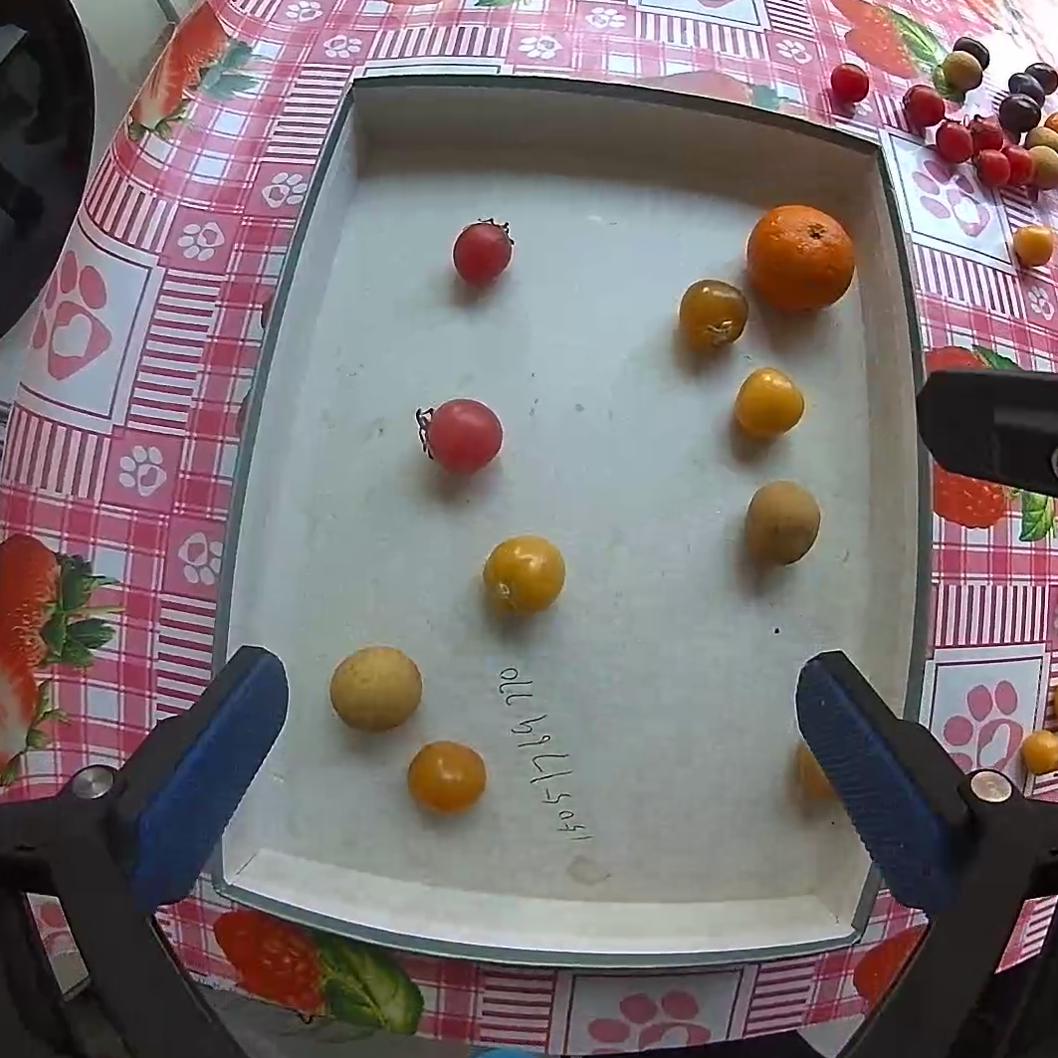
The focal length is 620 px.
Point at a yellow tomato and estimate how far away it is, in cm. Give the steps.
Position in the image: (525, 574)
Endpoints: (481, 577), (565, 577)
Apparent span = 565 - 481 = 84 px
Real span ≈ 2.4 cm
Depth = focal length * real span / apparent span = 620 * 2.4 / 84 = 17.7 cm
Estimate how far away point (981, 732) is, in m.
0.18
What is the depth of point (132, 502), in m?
0.19
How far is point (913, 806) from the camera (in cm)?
6.2
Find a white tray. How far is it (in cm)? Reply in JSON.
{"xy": [612, 123], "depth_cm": 20.7}
